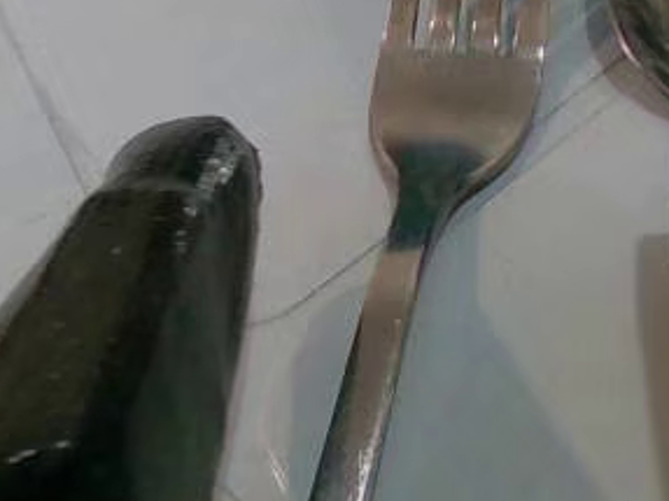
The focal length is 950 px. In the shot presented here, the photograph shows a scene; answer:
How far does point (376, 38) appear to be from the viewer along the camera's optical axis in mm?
144

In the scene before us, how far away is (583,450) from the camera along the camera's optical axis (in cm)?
9.8

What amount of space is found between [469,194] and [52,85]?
7.3cm

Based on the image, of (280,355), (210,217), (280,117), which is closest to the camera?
(210,217)

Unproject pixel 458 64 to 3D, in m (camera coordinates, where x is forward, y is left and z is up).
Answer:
(0.132, -0.018, 0.027)

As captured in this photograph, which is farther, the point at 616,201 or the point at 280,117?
the point at 280,117

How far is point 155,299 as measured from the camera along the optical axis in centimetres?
7.2

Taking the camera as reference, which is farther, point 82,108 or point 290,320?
point 82,108

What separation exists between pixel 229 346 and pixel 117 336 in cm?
3.3

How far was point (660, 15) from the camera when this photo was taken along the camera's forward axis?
0.119 metres

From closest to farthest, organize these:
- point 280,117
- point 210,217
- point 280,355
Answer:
point 210,217, point 280,355, point 280,117

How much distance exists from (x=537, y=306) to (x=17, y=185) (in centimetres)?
7.7

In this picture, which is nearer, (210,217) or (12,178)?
(210,217)

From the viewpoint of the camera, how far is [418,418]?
0.341 ft

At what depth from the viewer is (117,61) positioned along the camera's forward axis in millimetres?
154

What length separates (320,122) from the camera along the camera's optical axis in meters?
0.135

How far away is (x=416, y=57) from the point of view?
0.135 m

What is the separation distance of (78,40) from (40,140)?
0.023 meters

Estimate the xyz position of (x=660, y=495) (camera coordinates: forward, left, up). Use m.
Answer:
(0.094, -0.032, -0.024)

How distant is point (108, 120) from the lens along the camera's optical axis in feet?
0.476

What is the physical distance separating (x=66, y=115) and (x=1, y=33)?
1.14 inches

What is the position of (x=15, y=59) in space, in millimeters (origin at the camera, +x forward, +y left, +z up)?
(159, 53, 32)
